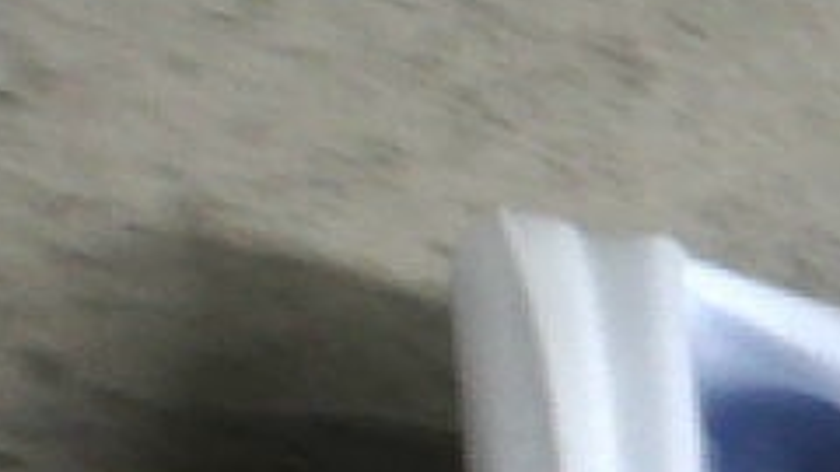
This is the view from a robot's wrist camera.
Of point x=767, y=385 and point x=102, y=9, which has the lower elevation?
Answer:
Point x=102, y=9
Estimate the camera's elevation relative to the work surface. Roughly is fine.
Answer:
0.12 metres
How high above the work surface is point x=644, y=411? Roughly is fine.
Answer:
0.05 metres
